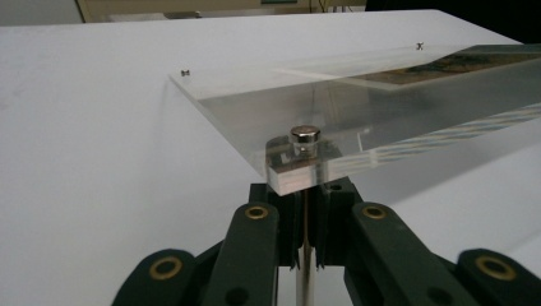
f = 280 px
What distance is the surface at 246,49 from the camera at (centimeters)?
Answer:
33.7 centimeters
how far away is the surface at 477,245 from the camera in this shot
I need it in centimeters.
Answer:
16.0 centimeters
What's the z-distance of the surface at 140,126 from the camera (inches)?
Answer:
8.4 inches
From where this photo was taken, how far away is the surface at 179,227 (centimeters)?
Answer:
15.4 centimeters
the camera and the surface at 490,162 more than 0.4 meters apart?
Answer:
no
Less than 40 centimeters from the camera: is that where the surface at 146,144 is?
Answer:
yes
